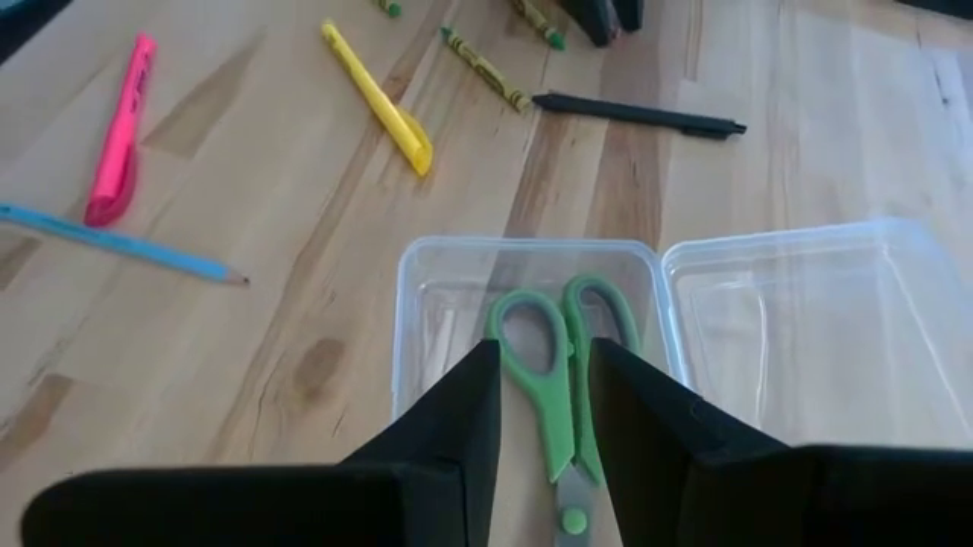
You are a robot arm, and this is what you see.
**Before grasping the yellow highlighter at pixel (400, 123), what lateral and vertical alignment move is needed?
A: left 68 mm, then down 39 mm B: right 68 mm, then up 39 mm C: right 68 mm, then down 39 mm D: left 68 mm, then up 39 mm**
D

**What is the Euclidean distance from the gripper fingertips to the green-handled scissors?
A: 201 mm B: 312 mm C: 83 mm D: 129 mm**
D

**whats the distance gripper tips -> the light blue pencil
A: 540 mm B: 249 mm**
B

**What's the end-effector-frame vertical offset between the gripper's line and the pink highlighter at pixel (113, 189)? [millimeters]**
Up 10 mm.

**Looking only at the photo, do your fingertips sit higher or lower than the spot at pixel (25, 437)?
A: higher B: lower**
A

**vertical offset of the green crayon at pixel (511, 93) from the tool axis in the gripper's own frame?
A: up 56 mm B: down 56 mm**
A

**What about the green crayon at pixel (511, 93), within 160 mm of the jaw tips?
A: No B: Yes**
A

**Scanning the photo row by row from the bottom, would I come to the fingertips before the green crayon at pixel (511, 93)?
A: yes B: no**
A

